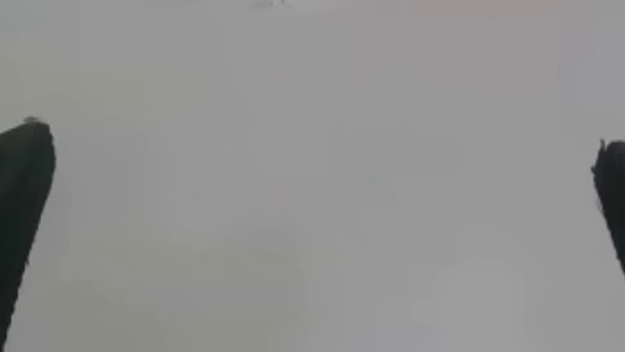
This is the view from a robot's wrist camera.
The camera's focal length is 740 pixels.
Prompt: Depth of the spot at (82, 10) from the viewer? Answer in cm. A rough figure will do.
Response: 42 centimeters

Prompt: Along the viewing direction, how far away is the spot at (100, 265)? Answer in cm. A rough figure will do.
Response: 28 centimeters

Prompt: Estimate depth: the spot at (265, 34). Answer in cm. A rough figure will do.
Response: 41 centimeters

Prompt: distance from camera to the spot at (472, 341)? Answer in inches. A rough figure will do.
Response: 10 inches

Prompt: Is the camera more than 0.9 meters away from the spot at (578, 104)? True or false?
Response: false

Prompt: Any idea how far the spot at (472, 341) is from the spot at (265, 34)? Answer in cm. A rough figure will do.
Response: 22 centimeters

